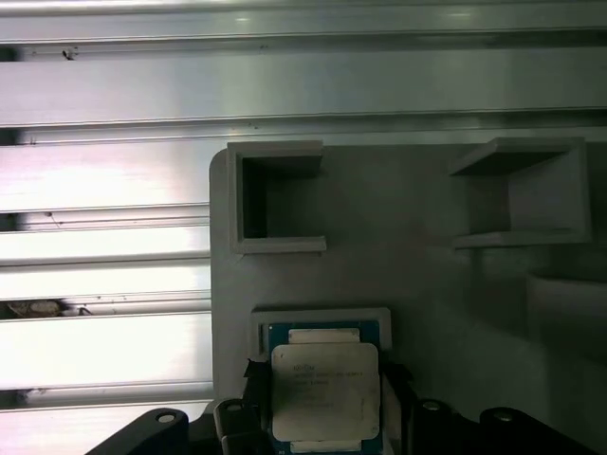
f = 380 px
**In three-dimensional space, how far apart are the point at <479, 376> and the cpu seen at <324, 392>? No need to be exact. Reply in plain English.**
Measured point to point, the point at <479, 376> and the cpu seen at <324, 392> are 7 centimeters apart.

**Say which is nearer to the lens: the point at <39, 60> or the cpu seen at <324, 392>. Reply in plain English.**
From the camera's viewpoint, the closer of the point at <39, 60> and the cpu seen at <324, 392> is the cpu seen at <324, 392>.

**what is distance of the point at <62, 397> to the camera
No need to be exact. Reply in plain English.**
The z-distance from the camera to the point at <62, 397> is 17 centimeters.

**Judging from the image, how far is the point at <538, 147> from the point at <62, 397>? No need to be exact. Reply in plain English.**
A straight line from the point at <538, 147> to the point at <62, 397> would be 22 centimeters long.

**Compute the depth of the point at <538, 147> in camera coordinates. No need to be exact. Reply in plain English.**
The distance between the lens and the point at <538, 147> is 13 centimeters.

**Range to the point at <459, 197>? No need to be exact. Reply in plain English.**
The picture puts the point at <459, 197> at a depth of 17 centimeters.

**i need the depth for the point at <576, 75>
No need to be exact. Reply in plain English.**
The camera is separated from the point at <576, 75> by 18 centimeters.

**Estimate the distance between the camera and the point at <479, 376>. No need to be exact. Reply in plain English.**
From where the picture was taken, the point at <479, 376> is about 17 centimeters away.

